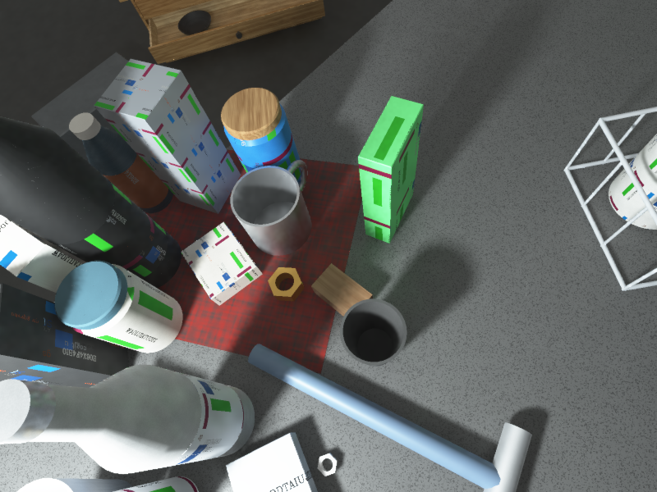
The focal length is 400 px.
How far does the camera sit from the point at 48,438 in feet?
0.712

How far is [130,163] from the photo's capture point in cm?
51.5

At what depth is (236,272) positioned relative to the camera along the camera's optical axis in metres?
0.512

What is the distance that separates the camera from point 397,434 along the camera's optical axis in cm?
41.8

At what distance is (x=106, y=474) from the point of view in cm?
46.2

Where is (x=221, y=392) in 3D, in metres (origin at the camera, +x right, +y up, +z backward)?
(-0.106, -0.145, -0.395)

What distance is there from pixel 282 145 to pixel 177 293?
0.805 feet

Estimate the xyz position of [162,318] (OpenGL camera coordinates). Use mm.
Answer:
(-197, -86, -474)

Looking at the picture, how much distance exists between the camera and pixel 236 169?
1.951ft

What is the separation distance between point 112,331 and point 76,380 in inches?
3.80

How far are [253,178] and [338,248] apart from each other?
0.478ft

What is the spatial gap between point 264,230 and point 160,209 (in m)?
0.220

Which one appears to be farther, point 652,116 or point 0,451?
point 652,116

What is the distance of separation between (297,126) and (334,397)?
41.3cm

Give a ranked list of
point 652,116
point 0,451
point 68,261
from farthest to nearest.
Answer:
point 652,116, point 0,451, point 68,261

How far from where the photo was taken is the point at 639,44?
61.9 cm

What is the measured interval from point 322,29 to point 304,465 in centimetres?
189.7

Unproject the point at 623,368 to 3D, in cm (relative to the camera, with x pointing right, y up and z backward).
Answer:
(32.4, -13.5, -43.9)

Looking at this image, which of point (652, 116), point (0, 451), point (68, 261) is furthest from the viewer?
point (652, 116)

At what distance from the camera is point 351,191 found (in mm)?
575

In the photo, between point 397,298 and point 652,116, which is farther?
point 652,116

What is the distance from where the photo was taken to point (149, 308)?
1.470ft

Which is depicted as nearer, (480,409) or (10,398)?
(10,398)
